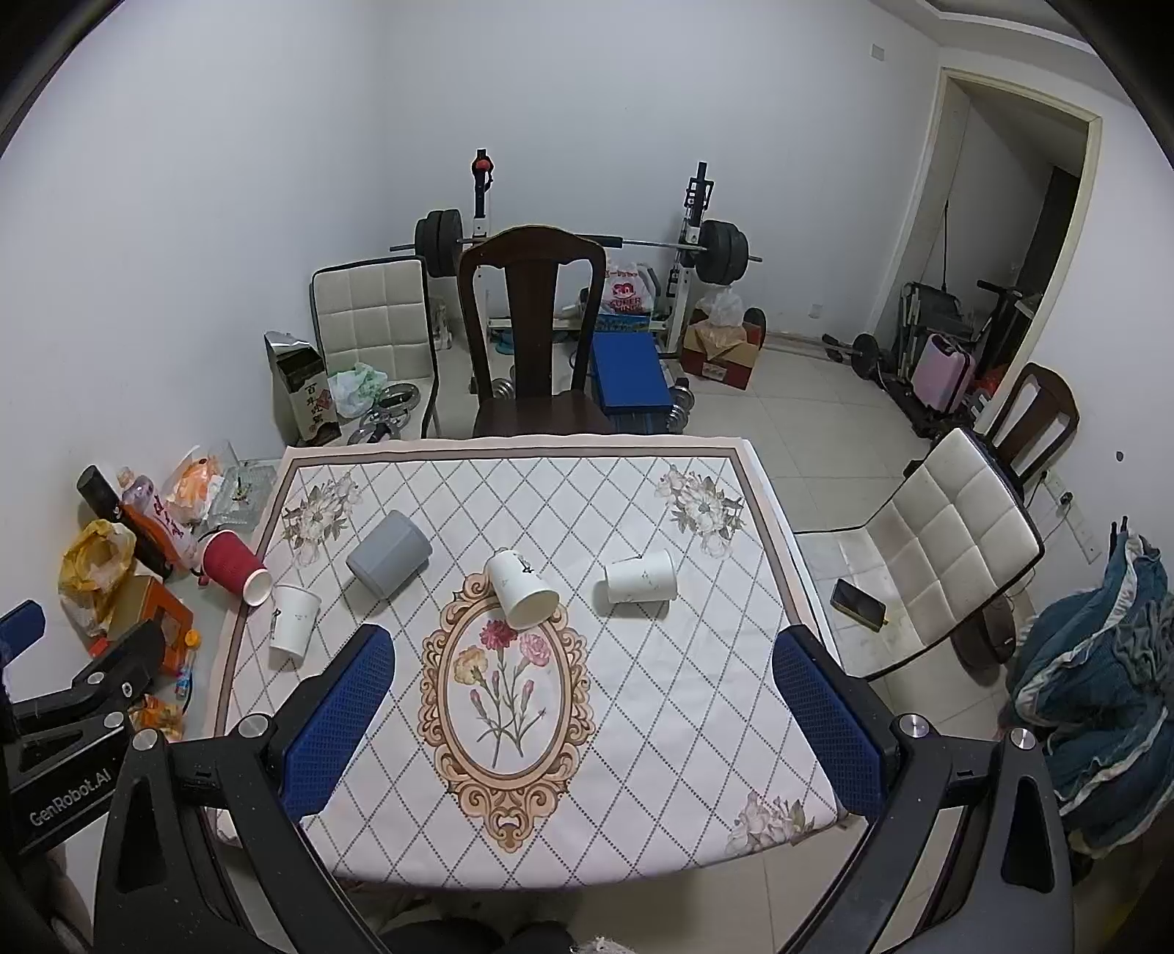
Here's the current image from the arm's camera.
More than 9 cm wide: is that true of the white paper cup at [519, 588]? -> No
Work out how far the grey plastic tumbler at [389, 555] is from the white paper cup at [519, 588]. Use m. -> That's roughly 0.181 m.
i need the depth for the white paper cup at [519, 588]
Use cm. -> Roughly 54.4 cm from the viewpoint.
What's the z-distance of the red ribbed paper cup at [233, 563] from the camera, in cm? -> Roughly 51.8 cm.
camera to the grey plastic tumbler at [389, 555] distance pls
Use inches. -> I'd say 21.9 in.
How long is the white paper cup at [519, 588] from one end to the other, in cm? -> I'd put the white paper cup at [519, 588] at 10.6 cm.
